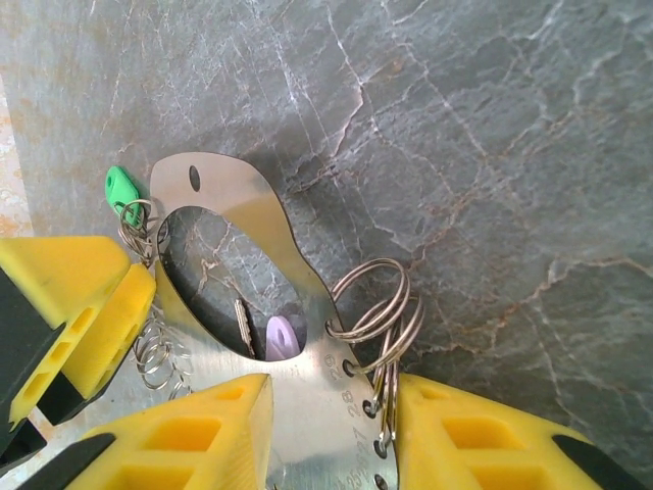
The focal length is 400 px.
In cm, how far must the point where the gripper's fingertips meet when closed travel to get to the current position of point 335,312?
2.2

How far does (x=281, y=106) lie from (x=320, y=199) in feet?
0.102

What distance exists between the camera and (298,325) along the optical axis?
12.9 cm

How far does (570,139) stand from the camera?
6.6 cm

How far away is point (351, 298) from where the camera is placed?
0.109 meters

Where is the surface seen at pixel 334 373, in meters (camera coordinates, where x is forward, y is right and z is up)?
(0.114, 0.001, -0.037)

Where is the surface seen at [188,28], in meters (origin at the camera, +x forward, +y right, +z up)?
(0.149, -0.054, 0.081)

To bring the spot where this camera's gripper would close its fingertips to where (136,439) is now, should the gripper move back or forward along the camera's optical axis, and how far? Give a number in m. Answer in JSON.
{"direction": "back", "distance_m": 0.031}

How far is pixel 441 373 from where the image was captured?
9.2 centimetres

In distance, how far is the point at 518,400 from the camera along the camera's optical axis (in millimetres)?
80

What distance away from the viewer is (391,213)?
0.313 ft

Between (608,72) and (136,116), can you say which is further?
(136,116)

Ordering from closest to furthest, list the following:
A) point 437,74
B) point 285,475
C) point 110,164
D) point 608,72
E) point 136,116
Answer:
point 608,72 → point 437,74 → point 285,475 → point 136,116 → point 110,164

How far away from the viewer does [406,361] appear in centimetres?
9.9

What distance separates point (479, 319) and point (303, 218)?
0.057 meters

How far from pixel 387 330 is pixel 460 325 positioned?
0.019 metres

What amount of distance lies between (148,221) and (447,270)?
152 mm

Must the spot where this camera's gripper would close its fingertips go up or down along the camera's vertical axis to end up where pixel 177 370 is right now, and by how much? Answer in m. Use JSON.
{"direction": "down", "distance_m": 0.028}

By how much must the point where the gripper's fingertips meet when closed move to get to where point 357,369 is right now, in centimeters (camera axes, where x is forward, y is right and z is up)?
(1.3, 0.7, 0.1)

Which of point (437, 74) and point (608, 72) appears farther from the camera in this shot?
point (437, 74)

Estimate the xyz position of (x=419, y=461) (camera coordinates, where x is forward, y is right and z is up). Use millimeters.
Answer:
(65, 15, -36)

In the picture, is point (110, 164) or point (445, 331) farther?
point (110, 164)

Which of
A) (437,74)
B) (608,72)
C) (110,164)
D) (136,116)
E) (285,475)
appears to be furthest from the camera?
(110,164)

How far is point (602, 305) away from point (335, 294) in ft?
0.209

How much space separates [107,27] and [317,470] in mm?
232

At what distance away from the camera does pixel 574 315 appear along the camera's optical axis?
0.230 ft

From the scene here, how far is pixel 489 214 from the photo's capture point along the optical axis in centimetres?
7.8
